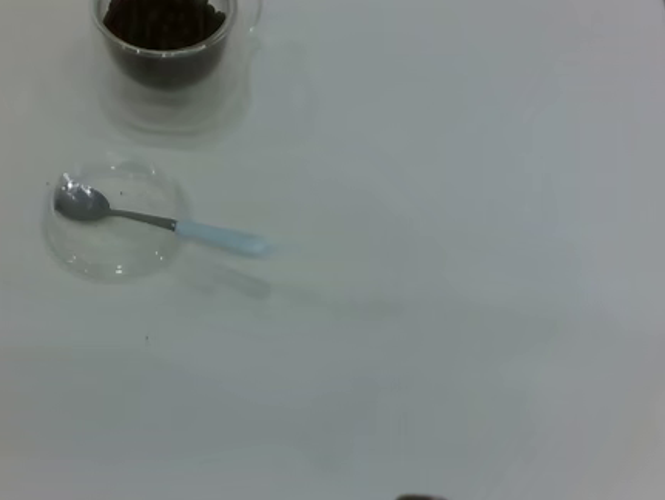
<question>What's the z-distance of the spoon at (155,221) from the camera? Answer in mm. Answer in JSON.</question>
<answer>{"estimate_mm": 556}</answer>
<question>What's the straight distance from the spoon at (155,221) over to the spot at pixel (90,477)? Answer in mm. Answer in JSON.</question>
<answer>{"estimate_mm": 163}</answer>
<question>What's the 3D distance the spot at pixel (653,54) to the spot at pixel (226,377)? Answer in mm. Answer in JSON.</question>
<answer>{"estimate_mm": 384}</answer>
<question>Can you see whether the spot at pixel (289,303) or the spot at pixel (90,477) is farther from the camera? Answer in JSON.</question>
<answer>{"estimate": "spot at pixel (289,303)"}</answer>
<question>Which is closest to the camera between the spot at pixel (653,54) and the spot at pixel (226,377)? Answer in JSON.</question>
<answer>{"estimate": "spot at pixel (226,377)"}</answer>
